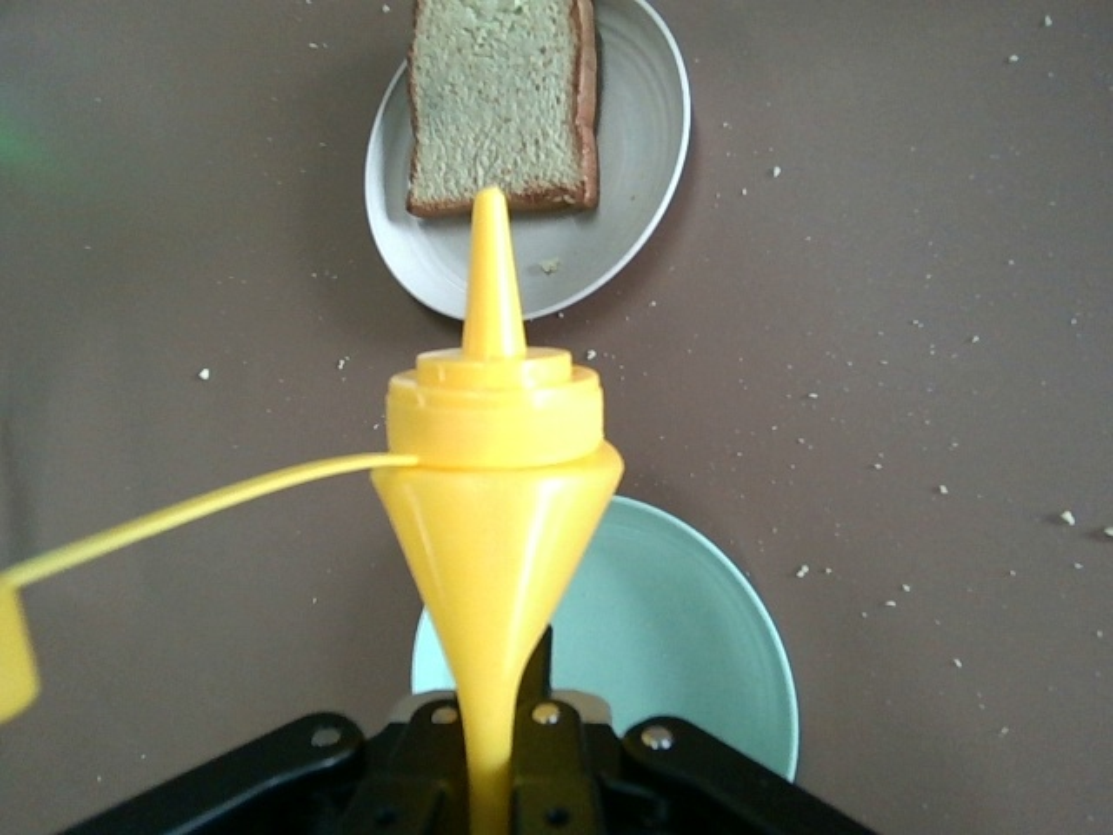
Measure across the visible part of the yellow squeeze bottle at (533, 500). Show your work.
Real size ≈ 4.0 cm
Opposite edges: (398, 539), (619, 476)
Size in the image = √((619 − 398)² + (539 − 476)²) = 230 px
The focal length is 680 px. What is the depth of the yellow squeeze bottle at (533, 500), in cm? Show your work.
Distance from the camera = focal length × real size / size in the image = 680 × 4.0 / 230 = 11.8 cm
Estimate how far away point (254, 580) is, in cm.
44.8
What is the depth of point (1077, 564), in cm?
27.3
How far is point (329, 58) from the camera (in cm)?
46.2
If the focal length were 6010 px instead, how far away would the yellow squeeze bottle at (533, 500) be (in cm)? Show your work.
Distance from the camera = focal length × real size / size in the image = 6010 × 4.0 / 230 = 104.5 cm
